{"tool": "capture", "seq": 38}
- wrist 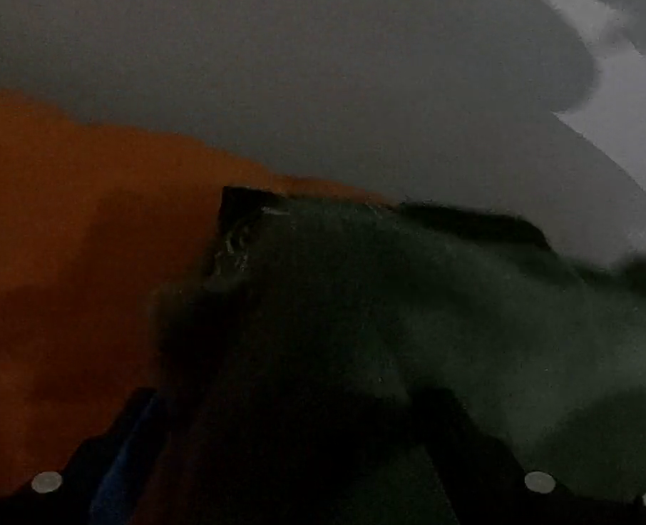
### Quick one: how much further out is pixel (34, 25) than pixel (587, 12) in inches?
2.3 inches

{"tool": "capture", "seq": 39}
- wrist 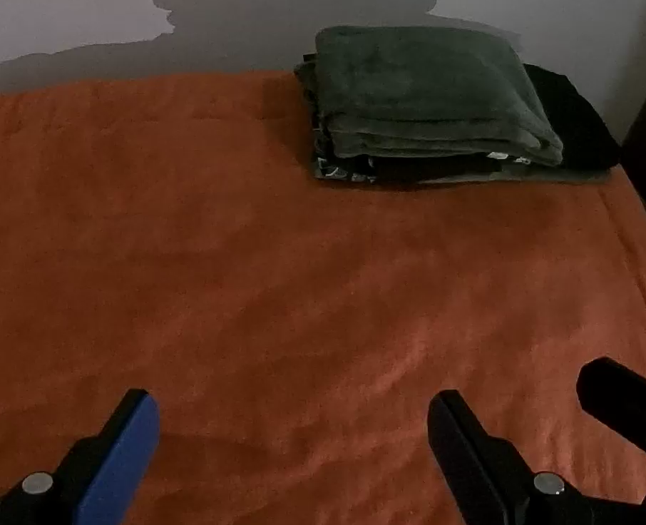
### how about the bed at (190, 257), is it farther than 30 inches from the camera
no

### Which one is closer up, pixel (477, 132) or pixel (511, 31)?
pixel (477, 132)

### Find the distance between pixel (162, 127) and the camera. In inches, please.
24.8 inches

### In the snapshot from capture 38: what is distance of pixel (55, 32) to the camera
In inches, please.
15.4 inches

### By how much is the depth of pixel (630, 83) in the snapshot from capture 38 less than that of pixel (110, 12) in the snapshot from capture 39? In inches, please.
15.4 inches

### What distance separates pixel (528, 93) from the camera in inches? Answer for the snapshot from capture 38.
16.7 inches

